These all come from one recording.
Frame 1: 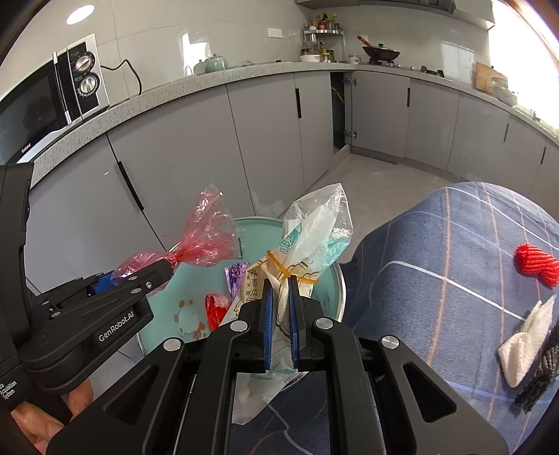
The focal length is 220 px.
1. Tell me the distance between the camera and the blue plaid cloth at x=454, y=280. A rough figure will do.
15 centimeters
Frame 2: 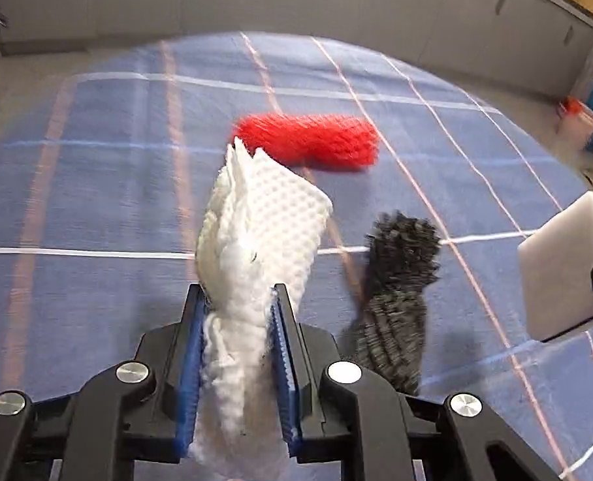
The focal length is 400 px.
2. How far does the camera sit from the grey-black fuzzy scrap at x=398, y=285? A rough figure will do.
21 centimeters
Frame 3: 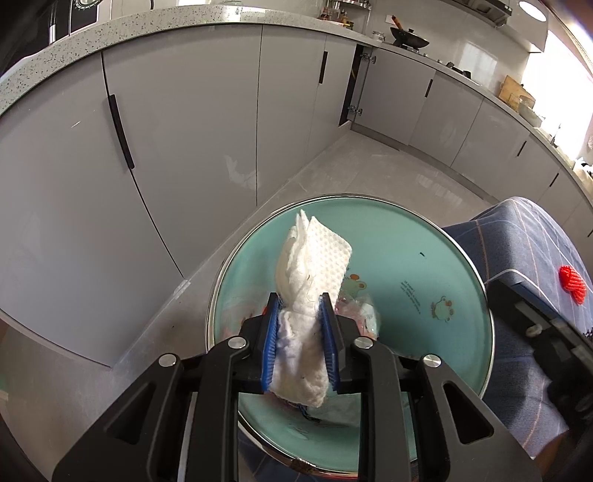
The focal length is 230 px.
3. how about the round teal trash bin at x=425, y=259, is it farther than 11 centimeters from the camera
yes
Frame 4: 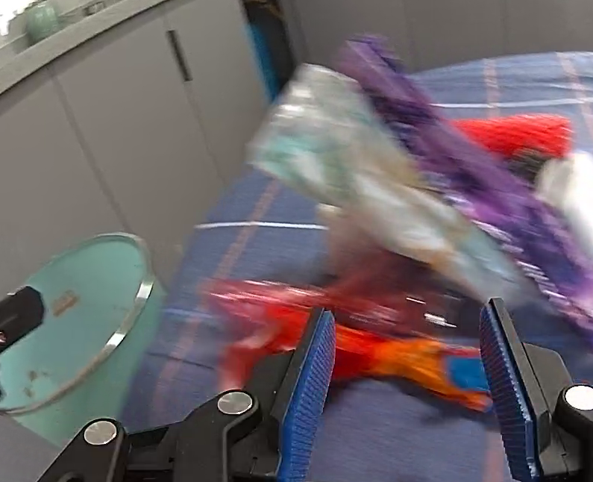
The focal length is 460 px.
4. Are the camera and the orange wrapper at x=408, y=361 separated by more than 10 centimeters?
yes
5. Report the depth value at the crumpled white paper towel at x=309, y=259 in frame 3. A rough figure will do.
11 centimeters
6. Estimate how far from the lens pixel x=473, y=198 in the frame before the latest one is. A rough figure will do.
136 centimeters
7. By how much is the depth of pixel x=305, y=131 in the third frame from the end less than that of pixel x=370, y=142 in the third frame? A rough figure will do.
126 centimeters
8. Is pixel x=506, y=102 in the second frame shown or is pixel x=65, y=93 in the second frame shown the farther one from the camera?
pixel x=506, y=102 in the second frame shown
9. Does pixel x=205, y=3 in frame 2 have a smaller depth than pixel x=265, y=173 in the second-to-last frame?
no
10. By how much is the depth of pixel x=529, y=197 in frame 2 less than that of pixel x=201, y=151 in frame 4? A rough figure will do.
91 centimeters
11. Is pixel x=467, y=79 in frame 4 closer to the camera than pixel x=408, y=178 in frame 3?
yes
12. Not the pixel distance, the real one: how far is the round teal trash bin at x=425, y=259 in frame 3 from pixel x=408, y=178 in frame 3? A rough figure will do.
134 centimeters
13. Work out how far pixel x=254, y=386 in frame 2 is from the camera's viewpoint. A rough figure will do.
10 centimeters
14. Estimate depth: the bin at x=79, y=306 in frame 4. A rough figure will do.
49 centimeters
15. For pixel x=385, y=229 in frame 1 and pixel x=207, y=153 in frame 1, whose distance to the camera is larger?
pixel x=207, y=153 in frame 1
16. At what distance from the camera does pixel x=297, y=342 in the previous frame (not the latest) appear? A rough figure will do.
9 centimeters
